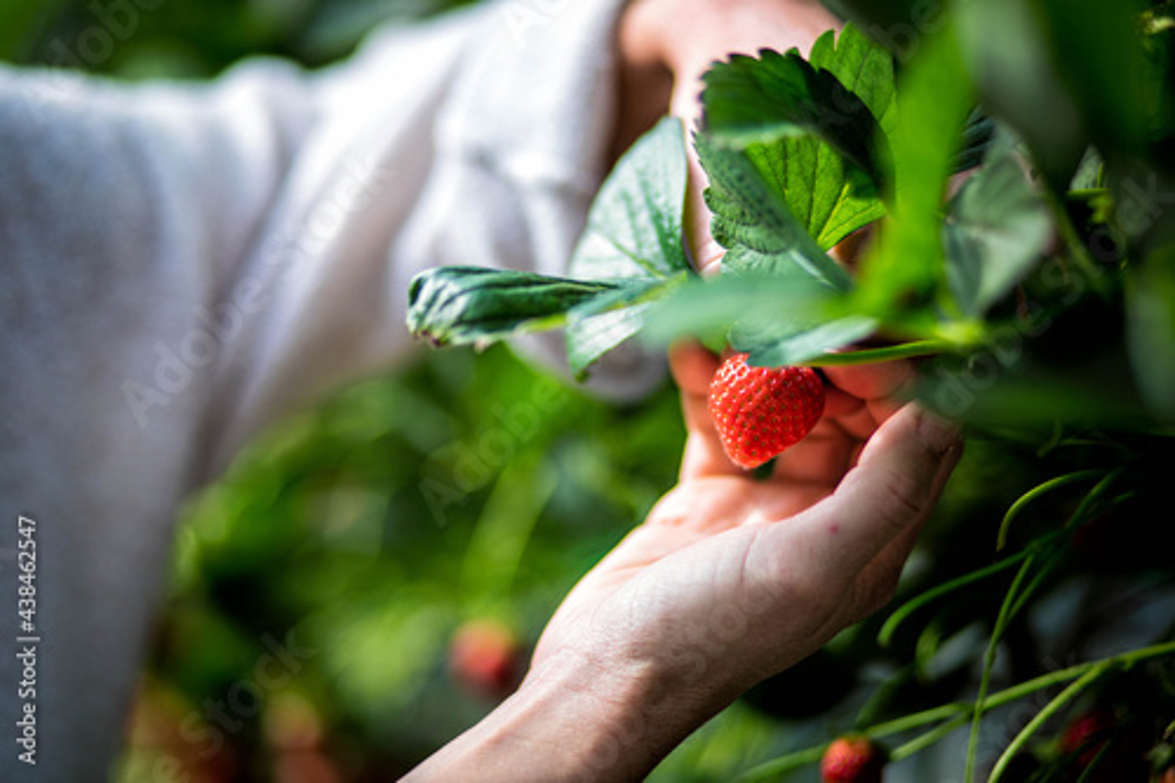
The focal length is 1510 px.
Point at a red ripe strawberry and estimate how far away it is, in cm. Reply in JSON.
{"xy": [762, 407], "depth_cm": 35.9}
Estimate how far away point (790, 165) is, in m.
0.331
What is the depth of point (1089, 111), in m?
0.260
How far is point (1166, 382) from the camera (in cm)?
25.7
